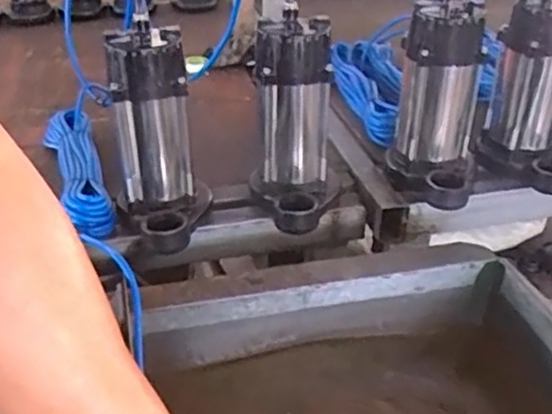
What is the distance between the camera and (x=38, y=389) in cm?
35.5

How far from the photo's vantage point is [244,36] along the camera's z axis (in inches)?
51.40

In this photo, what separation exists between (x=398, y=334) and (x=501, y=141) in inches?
12.86

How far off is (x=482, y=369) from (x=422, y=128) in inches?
12.64

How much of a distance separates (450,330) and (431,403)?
9.0 centimetres

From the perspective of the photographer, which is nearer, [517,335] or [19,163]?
[19,163]

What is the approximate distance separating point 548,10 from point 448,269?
0.342 meters

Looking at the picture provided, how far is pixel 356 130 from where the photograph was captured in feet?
3.380

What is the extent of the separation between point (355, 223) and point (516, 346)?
24.8 centimetres

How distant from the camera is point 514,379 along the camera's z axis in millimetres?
735

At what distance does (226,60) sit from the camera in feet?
4.190

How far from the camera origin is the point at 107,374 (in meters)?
0.371

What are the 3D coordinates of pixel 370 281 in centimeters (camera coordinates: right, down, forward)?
(10.7, 8.5, 73.1)

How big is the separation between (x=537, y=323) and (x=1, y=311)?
1.827 ft

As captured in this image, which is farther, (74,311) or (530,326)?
(530,326)

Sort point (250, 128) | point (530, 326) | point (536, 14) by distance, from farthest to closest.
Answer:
point (250, 128), point (536, 14), point (530, 326)

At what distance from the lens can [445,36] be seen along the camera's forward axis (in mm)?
782

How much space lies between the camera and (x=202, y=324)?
0.705 m

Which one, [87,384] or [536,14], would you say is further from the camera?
[536,14]

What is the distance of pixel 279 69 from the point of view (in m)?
0.749

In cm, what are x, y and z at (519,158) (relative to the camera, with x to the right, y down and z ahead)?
(32.8, -6.6, 87.8)

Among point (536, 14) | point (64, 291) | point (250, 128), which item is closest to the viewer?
point (64, 291)

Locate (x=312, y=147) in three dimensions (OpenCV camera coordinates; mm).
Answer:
(46, -76, 819)
